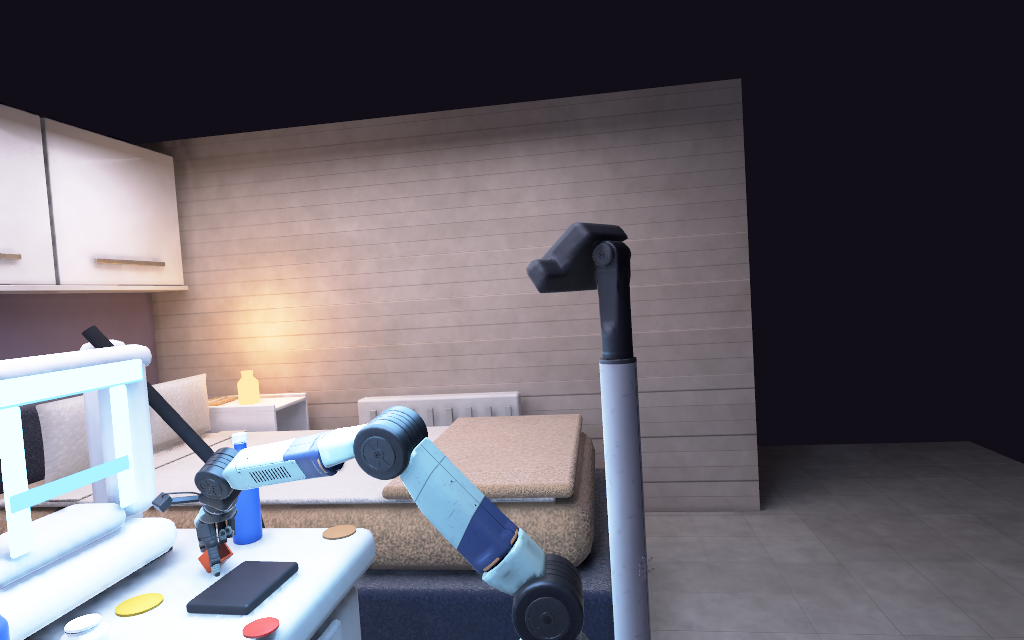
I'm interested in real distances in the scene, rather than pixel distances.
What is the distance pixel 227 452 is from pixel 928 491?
4.491 meters

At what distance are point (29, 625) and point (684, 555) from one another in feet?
9.831

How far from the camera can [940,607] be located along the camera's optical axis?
263.6cm

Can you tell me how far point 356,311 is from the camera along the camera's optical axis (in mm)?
4163

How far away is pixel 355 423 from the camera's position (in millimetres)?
4209

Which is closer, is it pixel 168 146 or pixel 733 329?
pixel 733 329

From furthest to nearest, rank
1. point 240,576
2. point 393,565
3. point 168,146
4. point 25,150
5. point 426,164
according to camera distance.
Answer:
point 168,146 → point 426,164 → point 25,150 → point 393,565 → point 240,576

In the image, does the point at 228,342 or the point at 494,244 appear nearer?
the point at 494,244

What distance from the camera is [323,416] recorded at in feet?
13.913

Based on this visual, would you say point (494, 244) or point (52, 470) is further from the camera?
point (494, 244)

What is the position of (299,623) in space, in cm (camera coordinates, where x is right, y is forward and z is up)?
(-39.3, 110.2, -56.1)

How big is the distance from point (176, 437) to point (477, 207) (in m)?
2.292

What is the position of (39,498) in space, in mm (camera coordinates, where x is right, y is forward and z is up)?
(-852, 1075, -322)

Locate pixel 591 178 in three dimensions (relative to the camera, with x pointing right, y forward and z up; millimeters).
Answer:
(518, 3883, 922)

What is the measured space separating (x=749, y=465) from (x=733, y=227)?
1.530m

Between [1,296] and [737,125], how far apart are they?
438.7cm

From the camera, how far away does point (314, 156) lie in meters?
4.145

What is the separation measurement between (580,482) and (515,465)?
28.8 centimetres

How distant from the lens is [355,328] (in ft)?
13.683

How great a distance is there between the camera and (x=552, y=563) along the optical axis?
40.32 inches

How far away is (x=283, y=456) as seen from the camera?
3.467 ft

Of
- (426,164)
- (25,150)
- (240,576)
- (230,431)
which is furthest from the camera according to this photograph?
(426,164)

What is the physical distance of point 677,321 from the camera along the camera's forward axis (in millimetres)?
3855
